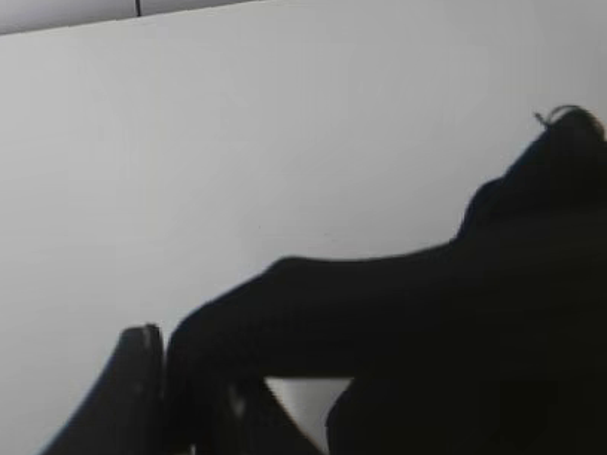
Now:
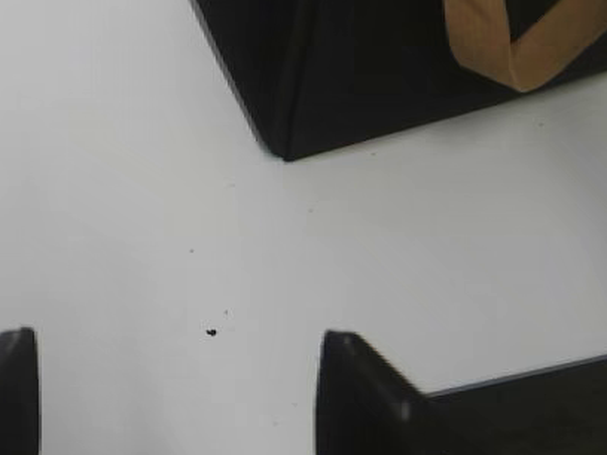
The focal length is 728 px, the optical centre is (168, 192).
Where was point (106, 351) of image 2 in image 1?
out of view
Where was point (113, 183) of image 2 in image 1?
out of view
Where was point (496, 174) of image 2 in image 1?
out of view
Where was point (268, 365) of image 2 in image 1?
out of view
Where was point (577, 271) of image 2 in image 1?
out of view
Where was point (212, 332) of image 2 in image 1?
out of view
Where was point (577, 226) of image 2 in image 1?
out of view
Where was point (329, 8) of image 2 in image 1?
out of view
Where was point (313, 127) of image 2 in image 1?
out of view
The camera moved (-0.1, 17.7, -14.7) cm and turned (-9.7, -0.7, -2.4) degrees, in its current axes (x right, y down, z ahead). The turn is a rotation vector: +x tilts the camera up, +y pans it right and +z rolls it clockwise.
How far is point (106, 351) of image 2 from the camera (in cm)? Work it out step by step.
In image 1: out of view, so can't triangulate
Depth by eye ≈ 32.4 cm
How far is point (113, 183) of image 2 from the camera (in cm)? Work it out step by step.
In image 1: out of view, so can't triangulate
Depth by eye ≈ 36.6 cm
